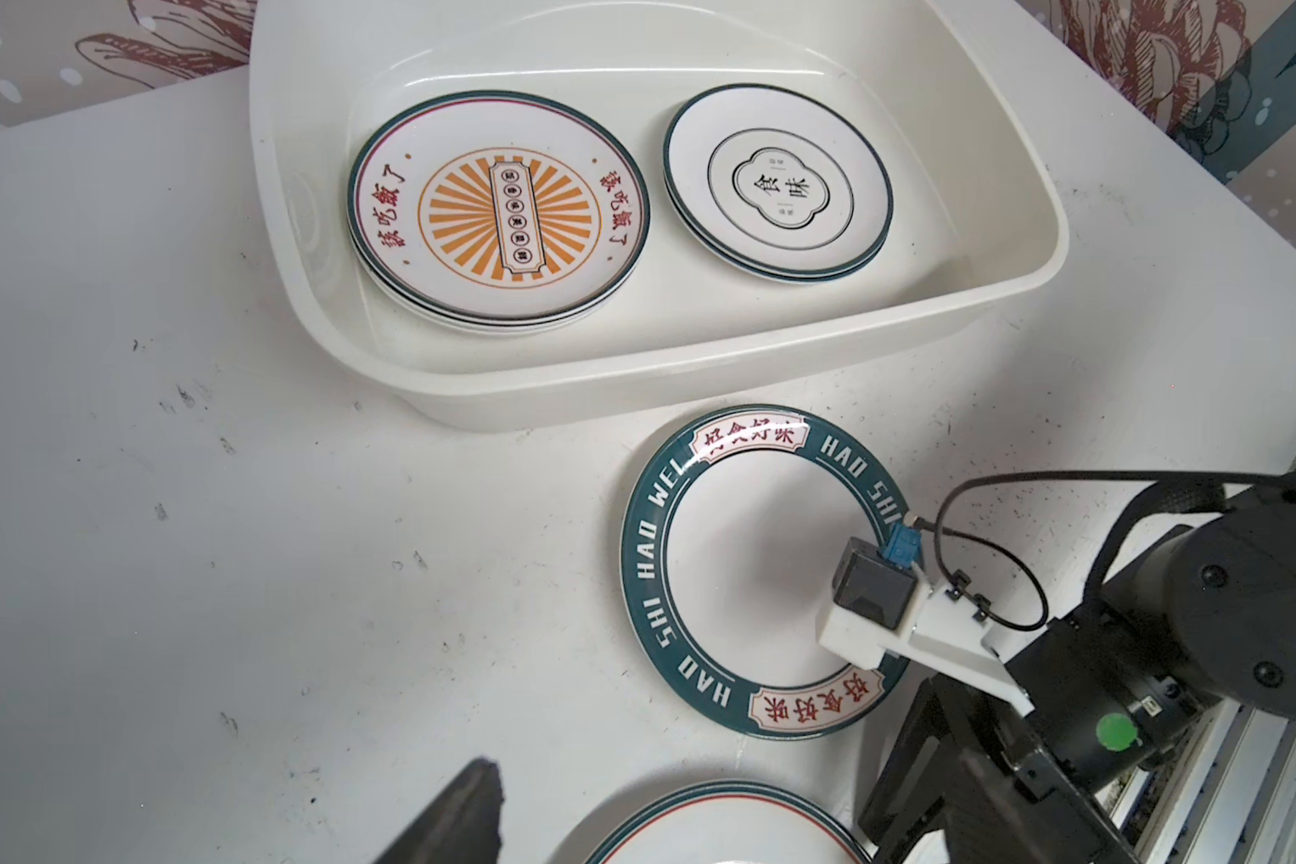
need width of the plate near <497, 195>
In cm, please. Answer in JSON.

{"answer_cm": 17.9}

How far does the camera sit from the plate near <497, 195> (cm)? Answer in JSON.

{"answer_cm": 37.9}

